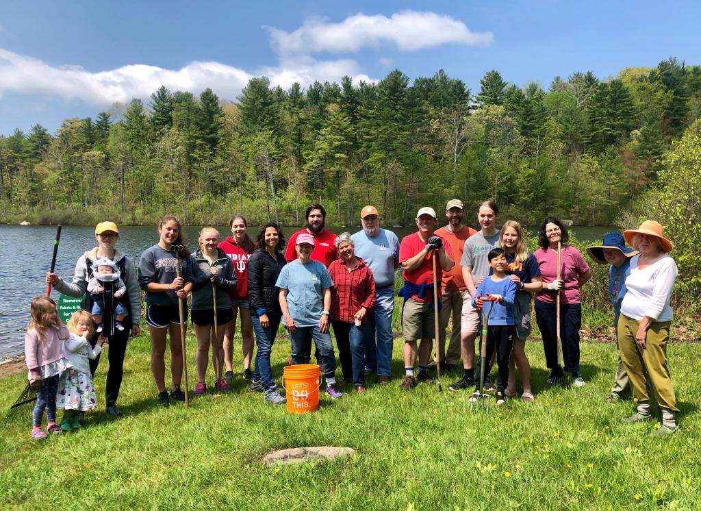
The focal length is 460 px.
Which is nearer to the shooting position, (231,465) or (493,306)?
(231,465)

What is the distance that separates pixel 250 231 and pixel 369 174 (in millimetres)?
19940

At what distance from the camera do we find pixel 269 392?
228 inches

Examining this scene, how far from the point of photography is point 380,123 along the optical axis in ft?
200

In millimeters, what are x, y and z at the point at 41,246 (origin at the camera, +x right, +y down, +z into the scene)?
(-24202, -724, 36156)

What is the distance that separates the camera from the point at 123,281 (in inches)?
219

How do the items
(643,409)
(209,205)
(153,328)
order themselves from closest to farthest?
(643,409) → (153,328) → (209,205)

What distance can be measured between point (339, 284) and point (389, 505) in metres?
3.07

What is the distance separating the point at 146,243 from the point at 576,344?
37658 mm

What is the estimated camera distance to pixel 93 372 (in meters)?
5.61

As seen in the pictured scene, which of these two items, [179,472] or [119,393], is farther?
[119,393]

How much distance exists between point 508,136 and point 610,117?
13613mm

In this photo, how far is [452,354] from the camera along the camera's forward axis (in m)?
6.83

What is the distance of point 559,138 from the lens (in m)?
64.0

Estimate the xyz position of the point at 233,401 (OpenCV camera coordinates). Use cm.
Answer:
(-148, 183, 582)

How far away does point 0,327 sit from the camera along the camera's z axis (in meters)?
14.1

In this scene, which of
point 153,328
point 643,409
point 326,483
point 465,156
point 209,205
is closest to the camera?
point 326,483

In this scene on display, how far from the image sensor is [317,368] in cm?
528

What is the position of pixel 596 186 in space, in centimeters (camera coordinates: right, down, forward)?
(2955, -826, 5544)

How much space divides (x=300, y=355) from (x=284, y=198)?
200 feet

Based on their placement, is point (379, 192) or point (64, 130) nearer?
point (379, 192)

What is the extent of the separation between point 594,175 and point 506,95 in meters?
20.0

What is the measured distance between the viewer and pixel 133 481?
3.82 m
